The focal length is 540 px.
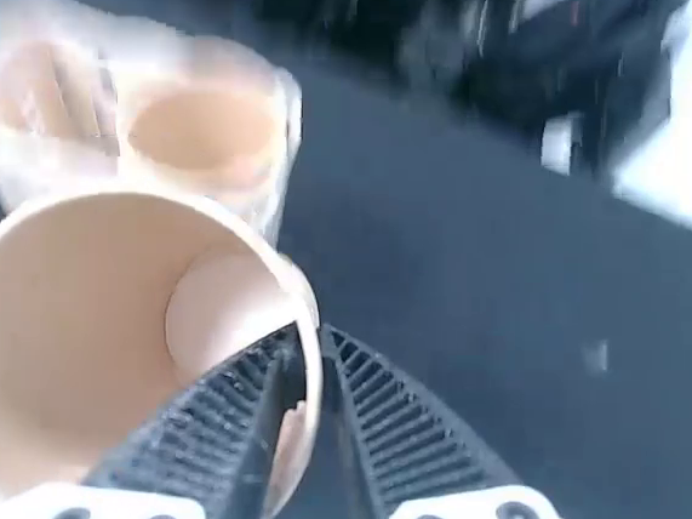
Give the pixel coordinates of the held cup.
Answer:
[109,328]

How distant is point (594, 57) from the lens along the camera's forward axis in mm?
913

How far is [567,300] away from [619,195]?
4.74 inches

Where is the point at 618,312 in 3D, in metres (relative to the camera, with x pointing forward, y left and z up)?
(0.420, -0.212, -0.041)

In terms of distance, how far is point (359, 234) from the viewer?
0.41 meters

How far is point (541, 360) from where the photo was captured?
39.4 centimetres

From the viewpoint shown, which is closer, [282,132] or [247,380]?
[247,380]

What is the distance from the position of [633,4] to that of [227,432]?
1.01 meters

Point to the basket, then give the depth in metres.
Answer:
[35,108], 0.297 metres

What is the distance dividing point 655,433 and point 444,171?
0.25 metres

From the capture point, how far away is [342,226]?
414 millimetres

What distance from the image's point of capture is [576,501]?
35.6 cm

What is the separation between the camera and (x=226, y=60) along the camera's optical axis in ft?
1.53

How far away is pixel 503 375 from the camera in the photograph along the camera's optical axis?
385 millimetres

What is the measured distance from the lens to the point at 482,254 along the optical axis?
42.3cm

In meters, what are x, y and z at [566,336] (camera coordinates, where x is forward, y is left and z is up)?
(0.405, -0.165, -0.057)

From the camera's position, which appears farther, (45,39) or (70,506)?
(45,39)

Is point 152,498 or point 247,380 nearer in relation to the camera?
point 152,498

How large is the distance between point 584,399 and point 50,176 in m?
0.36
